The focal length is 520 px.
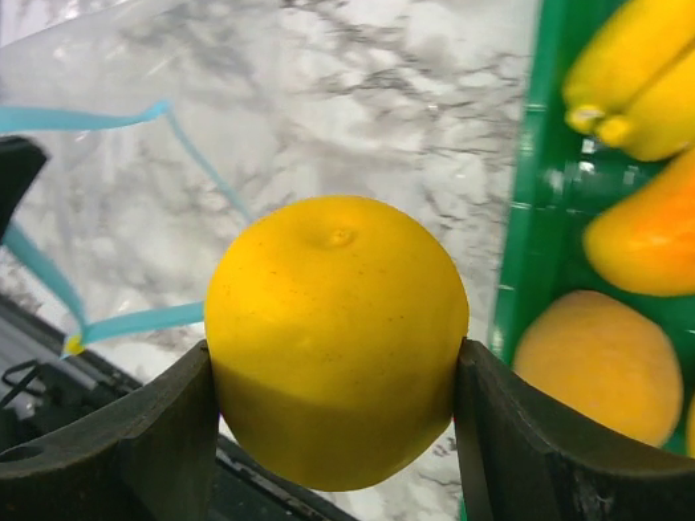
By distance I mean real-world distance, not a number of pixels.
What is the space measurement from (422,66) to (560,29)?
112 millimetres

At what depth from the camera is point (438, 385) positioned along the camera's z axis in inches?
4.87

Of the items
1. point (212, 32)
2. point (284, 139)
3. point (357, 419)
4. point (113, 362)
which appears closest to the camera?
point (357, 419)

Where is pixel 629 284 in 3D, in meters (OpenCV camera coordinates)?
(0.131, 0.011, 0.234)

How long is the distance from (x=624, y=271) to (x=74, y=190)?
0.50m

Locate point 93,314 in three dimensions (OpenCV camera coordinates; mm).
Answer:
(-255, 55, 528)

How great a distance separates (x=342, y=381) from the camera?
0.11 metres

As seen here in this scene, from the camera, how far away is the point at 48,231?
1.830ft

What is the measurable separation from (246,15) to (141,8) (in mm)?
120

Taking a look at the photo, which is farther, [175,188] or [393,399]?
[175,188]

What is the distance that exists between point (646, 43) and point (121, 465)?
0.26 meters

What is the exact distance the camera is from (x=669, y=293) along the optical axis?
22.7 centimetres

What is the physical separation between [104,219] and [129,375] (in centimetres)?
15.3

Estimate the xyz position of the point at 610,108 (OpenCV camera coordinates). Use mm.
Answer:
(117, -68, 227)

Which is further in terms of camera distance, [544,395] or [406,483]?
[406,483]

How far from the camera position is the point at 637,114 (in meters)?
0.22

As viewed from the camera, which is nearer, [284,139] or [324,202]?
[324,202]

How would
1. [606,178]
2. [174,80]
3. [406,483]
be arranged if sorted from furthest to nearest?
[174,80] → [406,483] → [606,178]

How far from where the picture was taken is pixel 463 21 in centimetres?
31.0

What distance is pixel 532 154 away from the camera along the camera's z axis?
0.23 metres

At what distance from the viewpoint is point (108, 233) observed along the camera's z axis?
1.658 ft

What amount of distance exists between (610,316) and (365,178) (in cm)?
18.3

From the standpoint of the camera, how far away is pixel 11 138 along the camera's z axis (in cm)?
24.5
